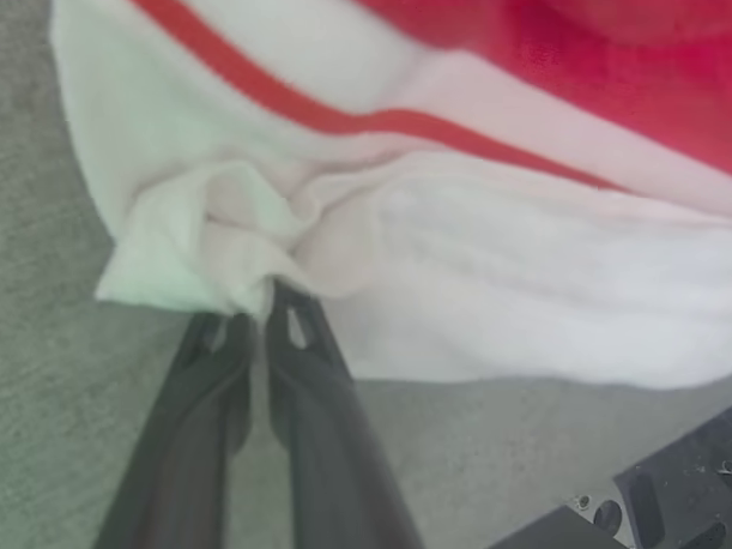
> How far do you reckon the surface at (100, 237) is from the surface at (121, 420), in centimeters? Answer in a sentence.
From the surface at (100, 237) to the surface at (121, 420) it is 3.0 cm.
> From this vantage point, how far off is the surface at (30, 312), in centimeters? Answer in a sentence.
The z-distance from the camera to the surface at (30, 312) is 8.1 cm.
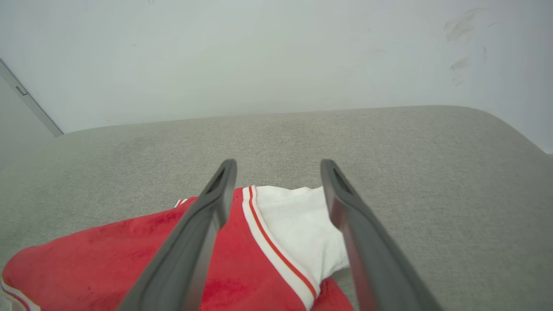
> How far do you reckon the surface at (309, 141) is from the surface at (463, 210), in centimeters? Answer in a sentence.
From the surface at (309, 141) to the surface at (463, 210) it is 21.3 cm.
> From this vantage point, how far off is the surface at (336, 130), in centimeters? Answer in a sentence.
The z-distance from the camera to the surface at (336, 130) is 36.9 cm.
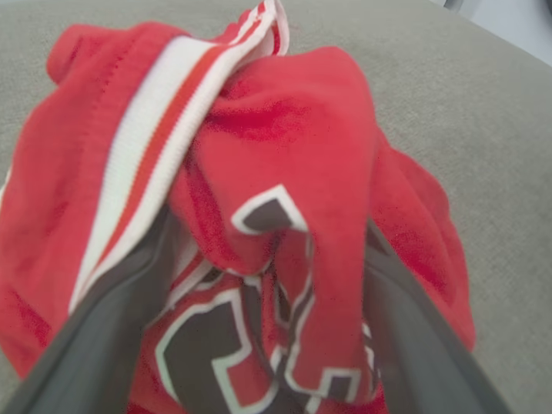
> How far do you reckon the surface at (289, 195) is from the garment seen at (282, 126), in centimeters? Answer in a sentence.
From the surface at (289, 195) to the garment seen at (282, 126) it is 1.9 cm.
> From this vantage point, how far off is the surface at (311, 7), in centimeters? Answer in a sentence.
The z-distance from the camera to the surface at (311, 7) is 36.0 cm.
